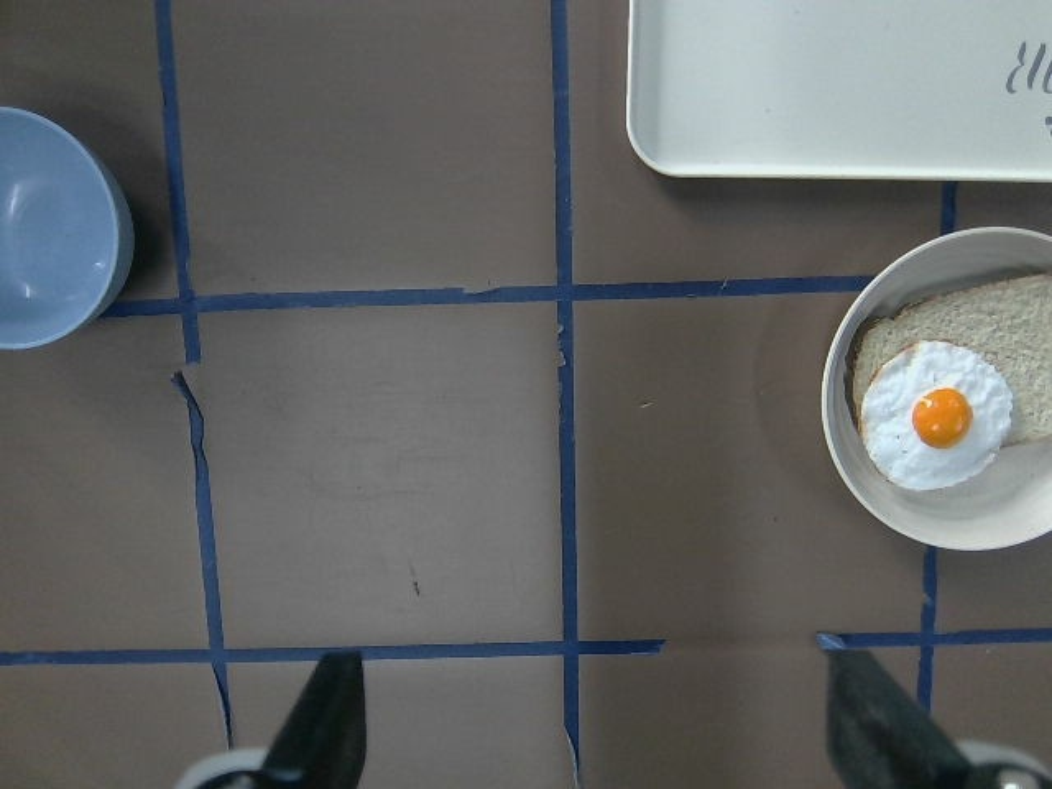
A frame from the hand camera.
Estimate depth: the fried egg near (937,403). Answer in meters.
0.457 meters
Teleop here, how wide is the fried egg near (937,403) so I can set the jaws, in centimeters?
9.0 centimeters
